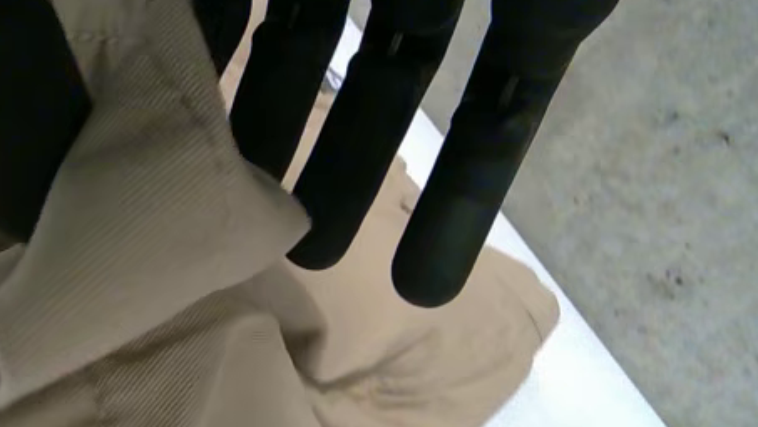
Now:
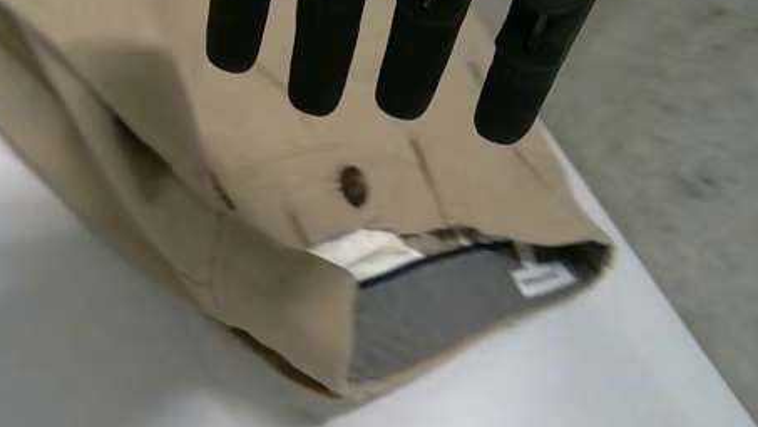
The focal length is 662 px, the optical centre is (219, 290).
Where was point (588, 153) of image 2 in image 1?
[557, 252]
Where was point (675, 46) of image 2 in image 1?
[635, 148]
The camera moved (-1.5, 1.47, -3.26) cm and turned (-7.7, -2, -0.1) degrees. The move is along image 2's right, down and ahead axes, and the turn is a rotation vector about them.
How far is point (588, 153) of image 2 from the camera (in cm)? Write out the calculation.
Match in image 1: (557, 252)
Lens distortion: small
Corrected for the turn = (557, 252) rotated by (7.7, 2, 0.1) degrees = (593, 161)
Disparity in y = 161 − 153 = 8 px, too small to triangulate
Estimated depth ≈ 61.2 cm
